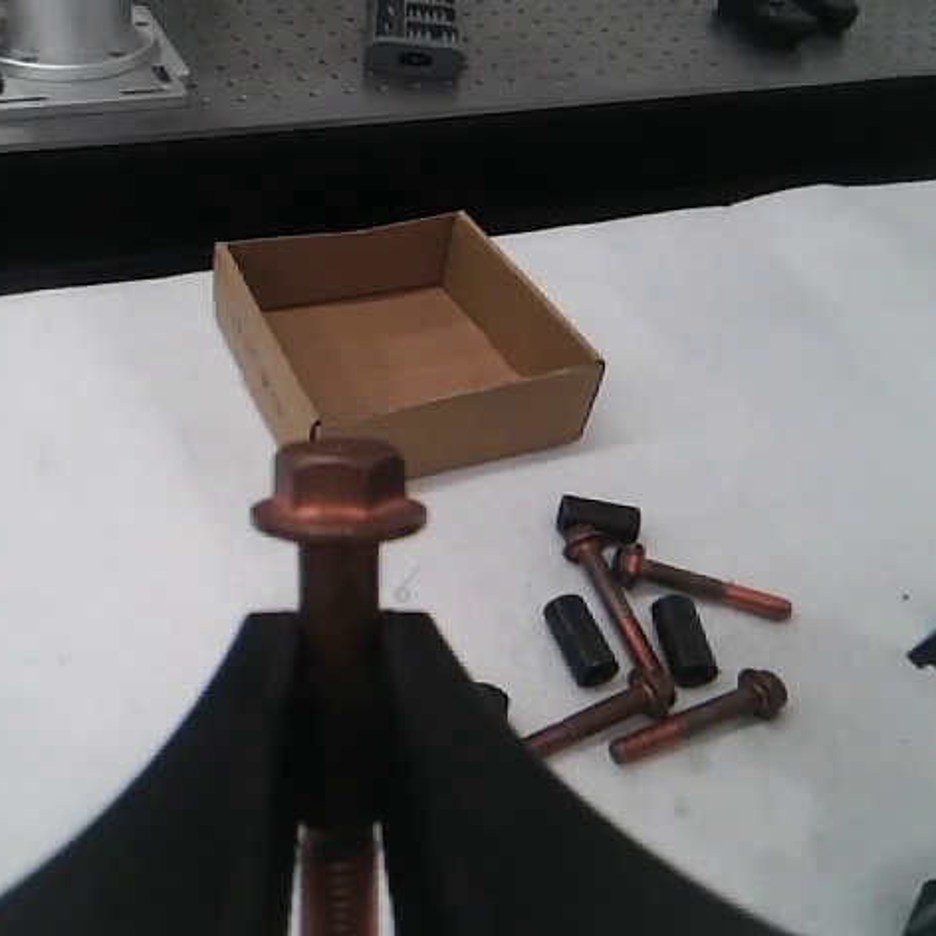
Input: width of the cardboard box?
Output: Looks like 16.2 cm.
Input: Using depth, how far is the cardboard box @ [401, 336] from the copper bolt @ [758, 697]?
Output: Looks like 25.3 cm.
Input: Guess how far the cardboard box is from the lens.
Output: Approximately 53.5 cm.
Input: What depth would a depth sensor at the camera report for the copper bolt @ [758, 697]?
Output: About 37.2 cm.
